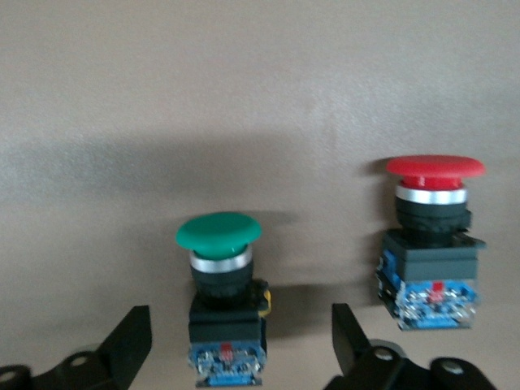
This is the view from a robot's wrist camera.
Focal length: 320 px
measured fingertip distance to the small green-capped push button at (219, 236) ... 51 mm.
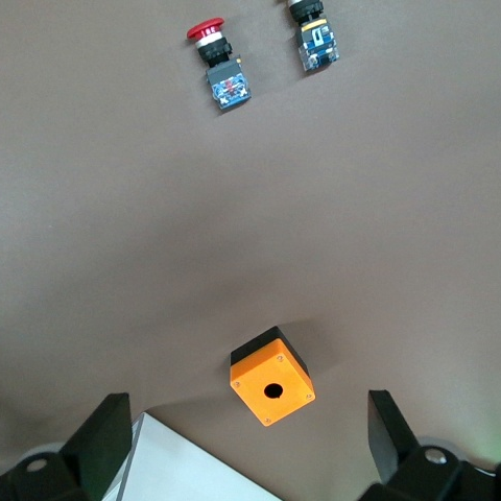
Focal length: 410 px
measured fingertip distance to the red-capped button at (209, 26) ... 339 mm.
